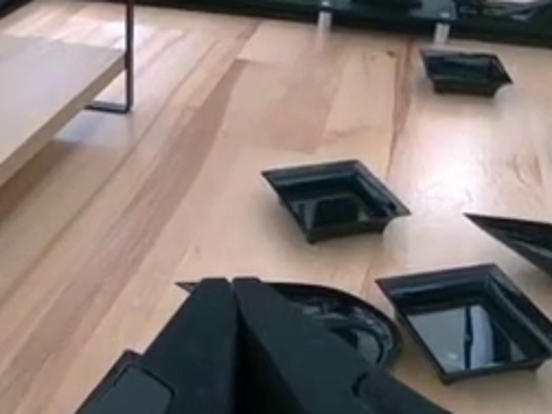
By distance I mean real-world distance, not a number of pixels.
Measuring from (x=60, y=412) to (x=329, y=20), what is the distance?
50.6 cm

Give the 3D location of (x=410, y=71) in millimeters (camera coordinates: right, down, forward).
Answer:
(109, -113, 611)

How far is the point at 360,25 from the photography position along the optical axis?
0.694m

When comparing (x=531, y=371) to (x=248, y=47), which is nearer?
(x=531, y=371)

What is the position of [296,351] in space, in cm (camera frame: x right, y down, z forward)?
(0.2, 1.6, 8.0)

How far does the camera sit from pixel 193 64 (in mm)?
597

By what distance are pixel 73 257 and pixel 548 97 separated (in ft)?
1.314

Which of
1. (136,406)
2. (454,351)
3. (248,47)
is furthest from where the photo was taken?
(248,47)

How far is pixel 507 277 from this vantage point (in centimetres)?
35.5

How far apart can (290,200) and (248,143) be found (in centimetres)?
8.8

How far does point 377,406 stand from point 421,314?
27.5 centimetres

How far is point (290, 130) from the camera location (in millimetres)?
503

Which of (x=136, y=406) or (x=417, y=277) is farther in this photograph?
(x=417, y=277)

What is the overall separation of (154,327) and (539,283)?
19.4 centimetres

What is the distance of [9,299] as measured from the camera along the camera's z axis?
32.7cm

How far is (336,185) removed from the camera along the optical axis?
0.425 metres

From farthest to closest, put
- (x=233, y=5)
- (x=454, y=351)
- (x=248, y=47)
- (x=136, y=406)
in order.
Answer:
(x=233, y=5), (x=248, y=47), (x=454, y=351), (x=136, y=406)

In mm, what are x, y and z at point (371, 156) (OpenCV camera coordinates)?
(60, -33, 479)

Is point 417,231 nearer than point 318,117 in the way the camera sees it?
Yes

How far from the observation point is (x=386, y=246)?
15.48 inches

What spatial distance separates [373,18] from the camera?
2.252ft

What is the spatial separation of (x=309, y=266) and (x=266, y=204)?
61mm

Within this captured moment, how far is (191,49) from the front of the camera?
24.69 inches
